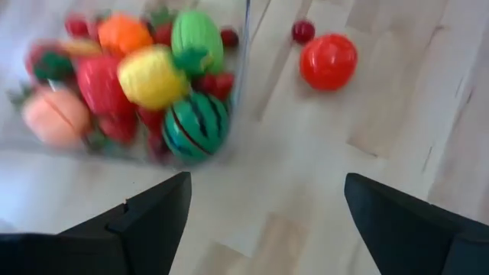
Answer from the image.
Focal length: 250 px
Gripper yanks the striped green melon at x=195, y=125 sideways, camera view: which way does it go, left or right? right
To swap the places of the striped green melon and the red ball-shaped fruit at x=328, y=54, which way in the image must the striped green melon move, left or right? right
